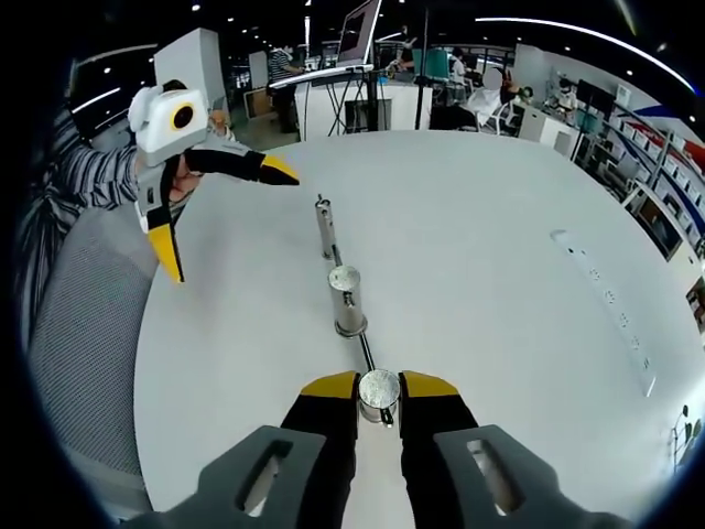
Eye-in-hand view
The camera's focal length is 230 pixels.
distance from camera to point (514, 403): 14 cm
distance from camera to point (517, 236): 26 cm
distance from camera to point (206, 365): 16 cm
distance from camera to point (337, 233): 26 cm
